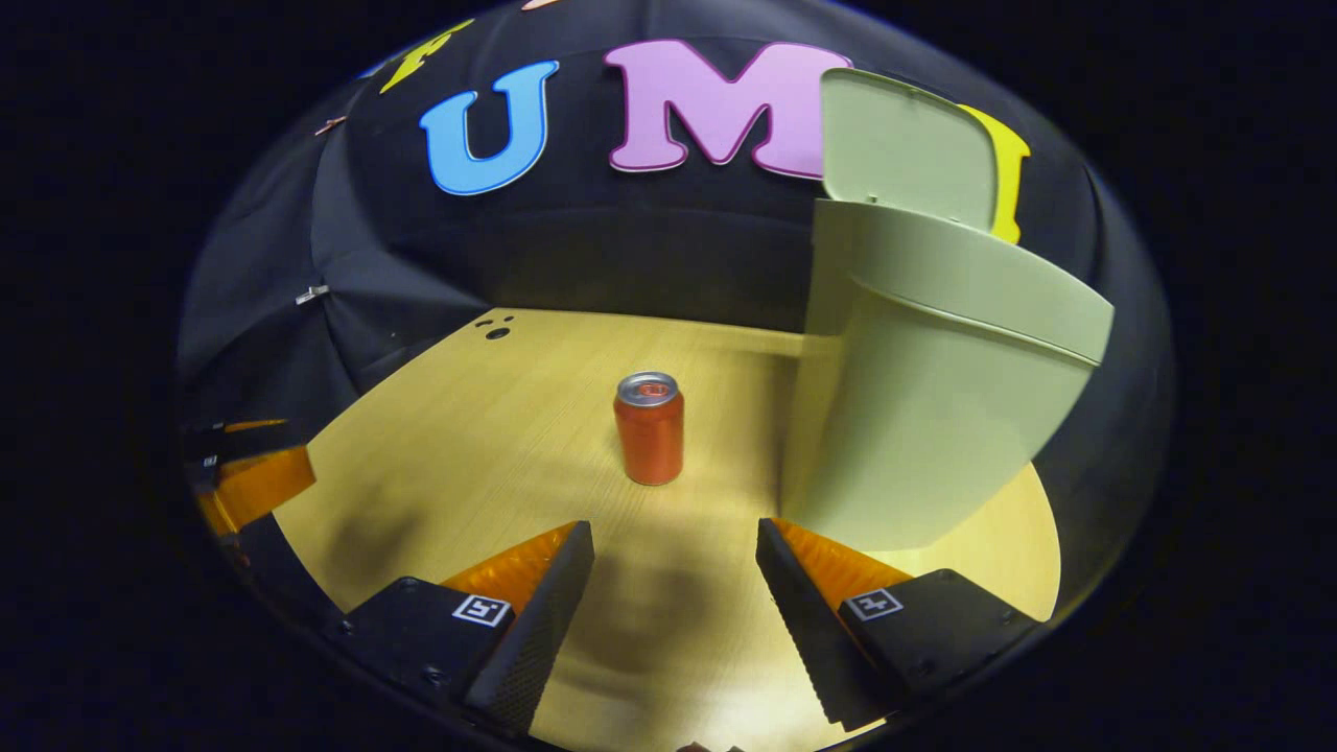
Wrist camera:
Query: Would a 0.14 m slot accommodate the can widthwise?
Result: yes
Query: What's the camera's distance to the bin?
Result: It's about 0.132 m away.
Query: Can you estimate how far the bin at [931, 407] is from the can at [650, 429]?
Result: The distance is about 0.214 m.
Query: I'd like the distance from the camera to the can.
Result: Maybe 0.283 m.
